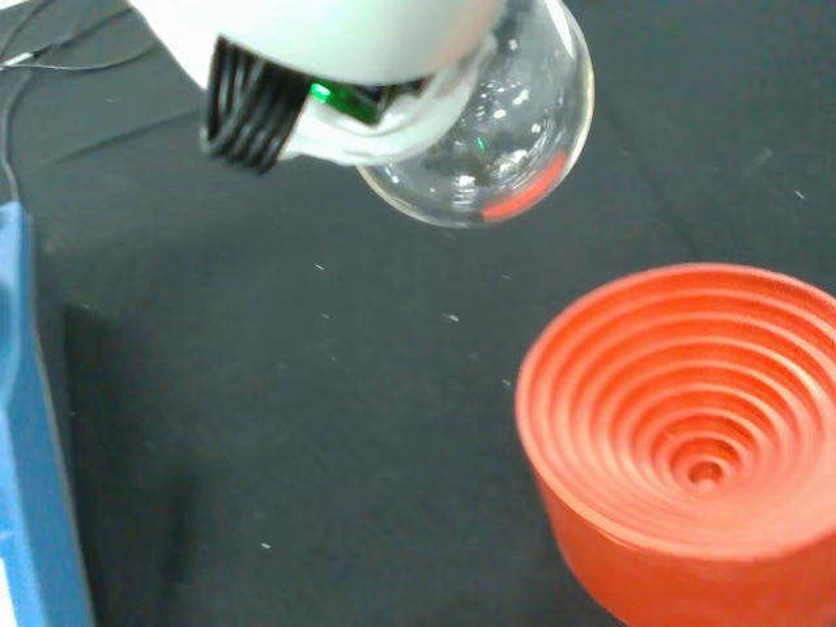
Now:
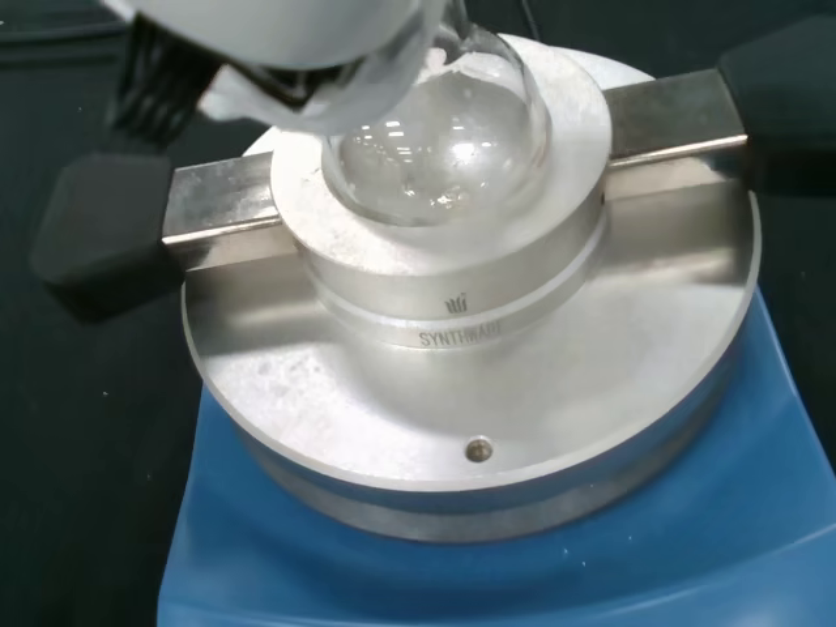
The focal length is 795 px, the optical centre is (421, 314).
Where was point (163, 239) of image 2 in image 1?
out of view
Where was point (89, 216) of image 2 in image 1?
out of view
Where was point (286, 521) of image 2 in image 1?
out of view
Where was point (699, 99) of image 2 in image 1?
out of view
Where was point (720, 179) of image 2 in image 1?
out of view
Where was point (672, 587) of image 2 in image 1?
out of view
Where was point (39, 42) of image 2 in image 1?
out of view
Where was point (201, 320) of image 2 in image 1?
out of view
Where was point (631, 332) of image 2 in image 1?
out of view
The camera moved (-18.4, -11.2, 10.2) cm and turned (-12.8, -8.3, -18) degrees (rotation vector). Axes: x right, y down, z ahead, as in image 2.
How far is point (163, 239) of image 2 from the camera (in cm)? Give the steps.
Same point in image 1: out of view, so can't triangulate
Depth by eye ≈ 18.7 cm
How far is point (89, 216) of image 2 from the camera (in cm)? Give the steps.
Same point in image 1: out of view, so can't triangulate
Depth by eye ≈ 19.4 cm
